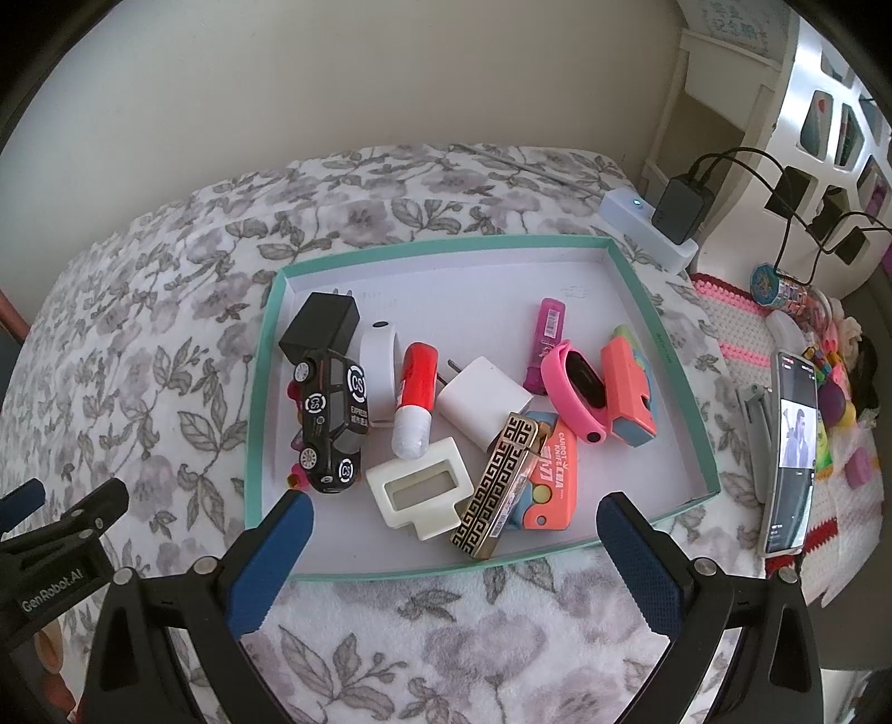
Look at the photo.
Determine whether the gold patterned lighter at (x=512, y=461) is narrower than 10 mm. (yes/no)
No.
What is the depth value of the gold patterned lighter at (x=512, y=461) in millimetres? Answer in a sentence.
It's roughly 171 mm from the lens.
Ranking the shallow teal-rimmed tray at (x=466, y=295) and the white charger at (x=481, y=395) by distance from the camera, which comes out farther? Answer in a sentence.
The shallow teal-rimmed tray lies farther out.
